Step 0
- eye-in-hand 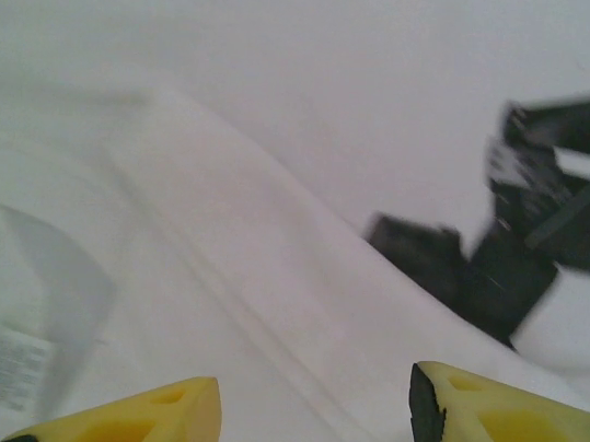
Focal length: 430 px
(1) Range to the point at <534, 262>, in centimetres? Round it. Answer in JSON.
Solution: {"estimate_cm": 17}
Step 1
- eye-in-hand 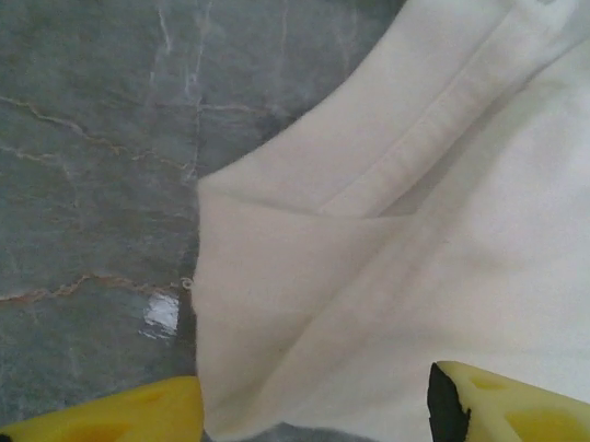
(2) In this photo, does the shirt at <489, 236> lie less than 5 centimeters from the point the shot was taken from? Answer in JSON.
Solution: {"estimate": false}
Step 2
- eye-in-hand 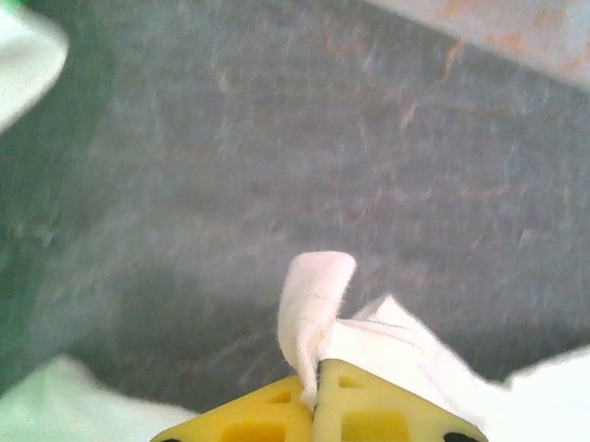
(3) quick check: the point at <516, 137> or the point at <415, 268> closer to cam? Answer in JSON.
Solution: {"estimate": "point at <415, 268>"}
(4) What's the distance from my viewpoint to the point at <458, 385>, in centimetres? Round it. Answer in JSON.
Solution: {"estimate_cm": 30}
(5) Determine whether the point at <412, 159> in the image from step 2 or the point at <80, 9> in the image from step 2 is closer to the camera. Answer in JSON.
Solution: {"estimate": "point at <80, 9> in the image from step 2"}
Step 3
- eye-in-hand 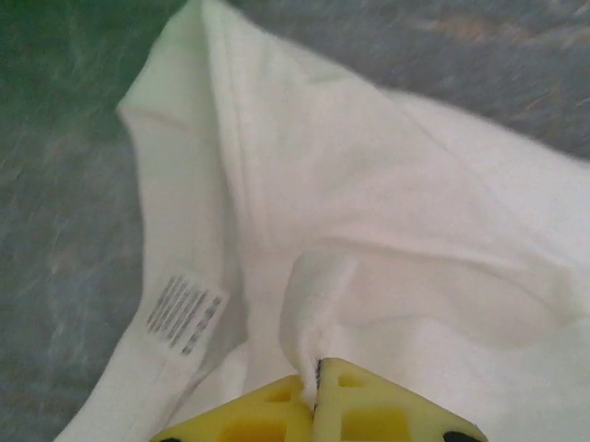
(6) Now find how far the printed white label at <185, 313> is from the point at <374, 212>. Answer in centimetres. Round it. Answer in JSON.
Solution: {"estimate_cm": 8}
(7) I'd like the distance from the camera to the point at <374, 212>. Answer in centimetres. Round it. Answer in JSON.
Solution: {"estimate_cm": 17}
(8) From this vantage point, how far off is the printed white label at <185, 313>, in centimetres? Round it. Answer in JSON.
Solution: {"estimate_cm": 16}
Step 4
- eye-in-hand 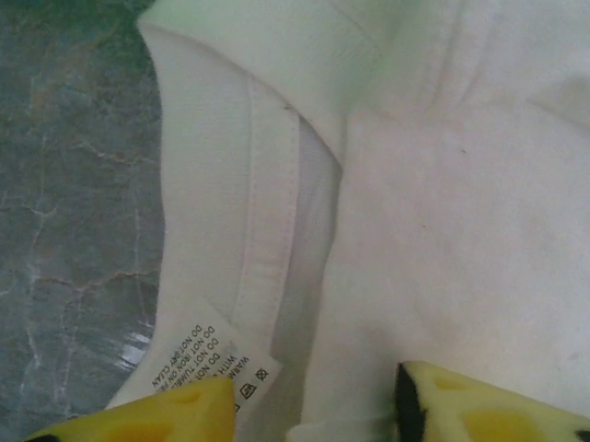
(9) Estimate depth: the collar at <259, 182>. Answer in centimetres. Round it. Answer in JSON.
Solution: {"estimate_cm": 10}
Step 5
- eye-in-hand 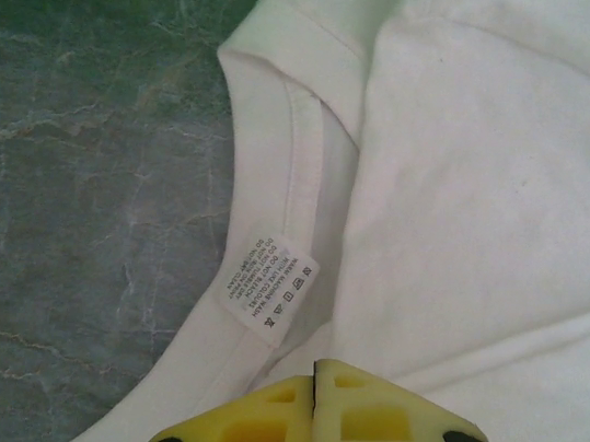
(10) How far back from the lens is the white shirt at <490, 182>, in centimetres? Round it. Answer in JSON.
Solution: {"estimate_cm": 15}
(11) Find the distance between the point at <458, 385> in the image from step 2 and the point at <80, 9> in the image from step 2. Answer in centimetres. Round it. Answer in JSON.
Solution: {"estimate_cm": 34}
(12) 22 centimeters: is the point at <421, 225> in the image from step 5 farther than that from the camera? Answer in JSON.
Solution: {"estimate": false}
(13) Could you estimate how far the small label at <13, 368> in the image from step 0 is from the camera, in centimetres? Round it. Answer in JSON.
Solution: {"estimate_cm": 17}
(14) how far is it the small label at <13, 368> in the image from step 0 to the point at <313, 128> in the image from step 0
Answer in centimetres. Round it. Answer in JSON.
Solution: {"estimate_cm": 15}
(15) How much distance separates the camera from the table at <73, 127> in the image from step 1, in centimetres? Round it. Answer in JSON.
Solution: {"estimate_cm": 11}
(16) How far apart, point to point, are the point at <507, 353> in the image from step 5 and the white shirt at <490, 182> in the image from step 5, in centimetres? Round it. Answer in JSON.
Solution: {"estimate_cm": 6}
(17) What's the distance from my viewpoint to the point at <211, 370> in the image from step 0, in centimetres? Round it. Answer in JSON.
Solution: {"estimate_cm": 17}
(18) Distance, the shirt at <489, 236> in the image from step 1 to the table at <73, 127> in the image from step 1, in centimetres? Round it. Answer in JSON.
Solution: {"estimate_cm": 11}
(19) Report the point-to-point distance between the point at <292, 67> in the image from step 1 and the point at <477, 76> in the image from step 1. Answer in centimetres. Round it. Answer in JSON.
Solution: {"estimate_cm": 4}
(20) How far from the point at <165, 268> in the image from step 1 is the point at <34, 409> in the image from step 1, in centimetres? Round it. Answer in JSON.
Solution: {"estimate_cm": 6}
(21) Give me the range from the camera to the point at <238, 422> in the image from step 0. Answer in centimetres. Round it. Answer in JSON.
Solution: {"estimate_cm": 17}
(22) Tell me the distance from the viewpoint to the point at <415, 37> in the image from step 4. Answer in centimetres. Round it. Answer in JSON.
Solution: {"estimate_cm": 9}
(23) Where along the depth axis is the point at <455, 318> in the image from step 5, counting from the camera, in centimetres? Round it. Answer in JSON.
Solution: {"estimate_cm": 14}
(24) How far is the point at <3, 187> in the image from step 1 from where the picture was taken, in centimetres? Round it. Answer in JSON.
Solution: {"estimate_cm": 11}
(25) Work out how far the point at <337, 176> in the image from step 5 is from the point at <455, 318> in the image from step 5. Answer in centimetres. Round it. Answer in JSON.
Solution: {"estimate_cm": 6}
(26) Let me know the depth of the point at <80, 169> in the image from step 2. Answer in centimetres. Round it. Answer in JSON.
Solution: {"estimate_cm": 24}
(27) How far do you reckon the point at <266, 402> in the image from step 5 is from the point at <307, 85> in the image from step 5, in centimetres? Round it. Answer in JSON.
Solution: {"estimate_cm": 11}
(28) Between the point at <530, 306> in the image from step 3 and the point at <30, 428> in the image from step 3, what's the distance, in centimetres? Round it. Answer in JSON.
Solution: {"estimate_cm": 20}
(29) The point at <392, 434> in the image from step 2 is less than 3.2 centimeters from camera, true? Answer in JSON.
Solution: {"estimate": false}
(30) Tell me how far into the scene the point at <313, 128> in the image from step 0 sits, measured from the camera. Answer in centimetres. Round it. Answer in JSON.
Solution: {"estimate_cm": 17}
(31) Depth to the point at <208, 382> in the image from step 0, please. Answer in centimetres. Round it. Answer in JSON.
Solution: {"estimate_cm": 8}
